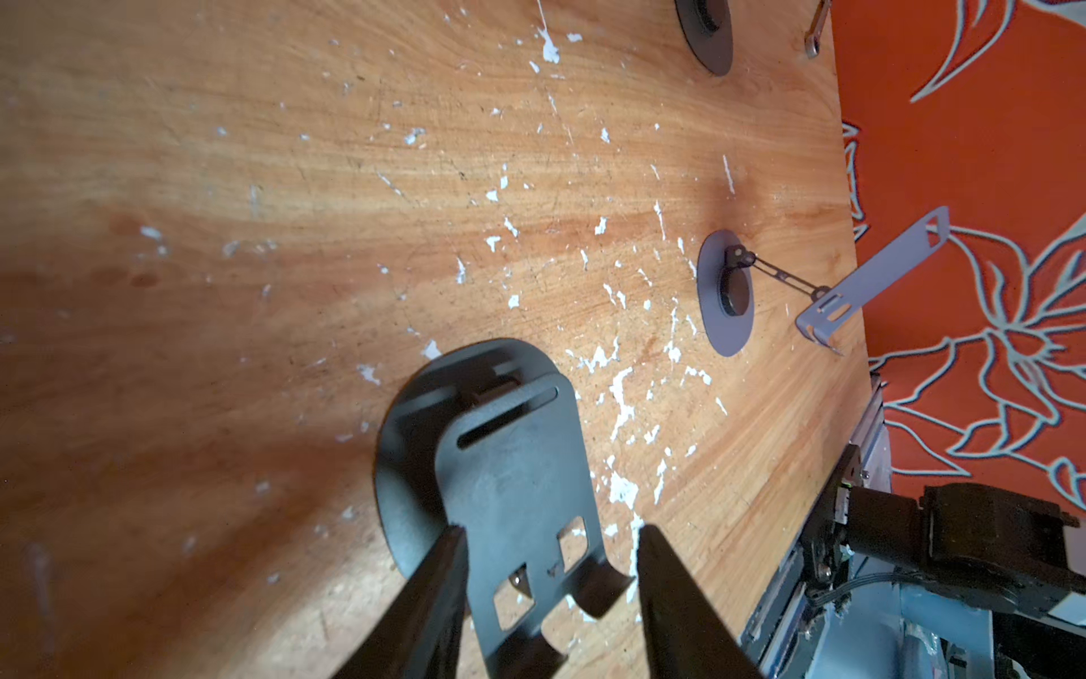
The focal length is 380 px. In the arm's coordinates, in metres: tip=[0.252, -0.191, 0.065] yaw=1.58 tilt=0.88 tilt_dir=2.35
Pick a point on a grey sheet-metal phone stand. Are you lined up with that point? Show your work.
Grey sheet-metal phone stand: pixel (481, 446)
Going straight down, the gripper lands at: (487, 511)
Error right in the picture: about -0.004 m
Error up in the picture: about 0.018 m
Picture right, in the arm's axes = (cos(yaw), sin(yaw)) = (cos(1.58), sin(1.58)) = (-0.009, 1.000)
Picture up, in the arm's axes = (-sin(yaw), cos(yaw)) = (-1.000, -0.009)
Move = error right * picture right + error up * picture up = -0.004 * (-0.009, 1.000) + 0.018 * (-1.000, -0.009) = (-0.018, -0.004) m
New position = tip + move = (0.252, -0.191) + (-0.018, -0.004) = (0.234, -0.195) m
Distance to move = sqrt((-0.018)^2 + (-0.004)^2) = 0.018 m
Lined up (within 0.02 m)? 0.018 < 0.02, so yes
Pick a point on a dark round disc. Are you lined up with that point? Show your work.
Dark round disc: pixel (729, 323)
Going straight down, the gripper lands at: (487, 511)
Error right in the picture: about 0.209 m
Error up in the picture: about 0.070 m
Picture right, in the arm's axes = (cos(yaw), sin(yaw)) = (cos(1.58), sin(1.58)) = (-0.009, 1.000)
Picture up, in the arm's axes = (-sin(yaw), cos(yaw)) = (-1.000, -0.009)
Move = error right * picture right + error up * picture up = 0.209 * (-0.009, 1.000) + 0.070 * (-1.000, -0.009) = (-0.072, 0.208) m
New position = tip + move = (0.252, -0.191) + (-0.072, 0.208) = (0.180, 0.017) m
Distance to move = sqrt((-0.072)^2 + 0.208^2) = 0.220 m
Lined up (within 0.02 m)? 0.220 >= 0.02, so no
